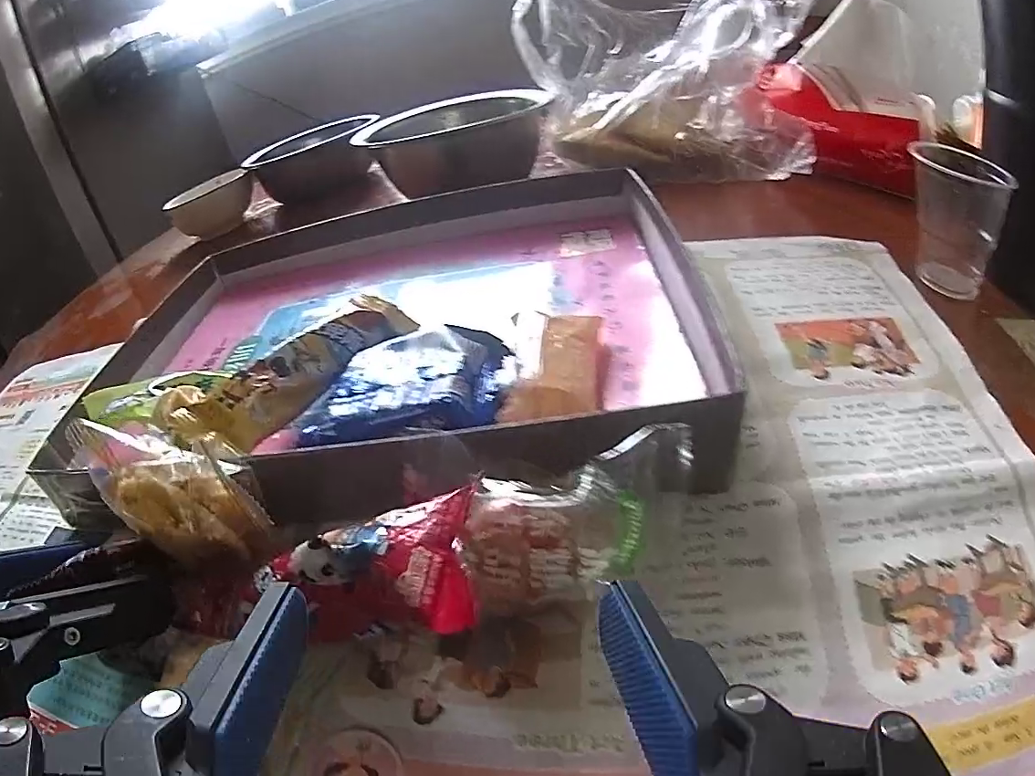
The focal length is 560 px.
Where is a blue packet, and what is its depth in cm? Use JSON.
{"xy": [430, 380], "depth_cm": 19.0}
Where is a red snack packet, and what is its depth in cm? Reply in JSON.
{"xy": [395, 570], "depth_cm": 12.0}
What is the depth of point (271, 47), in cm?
109.6
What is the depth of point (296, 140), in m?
0.610
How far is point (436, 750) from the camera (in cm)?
13.1
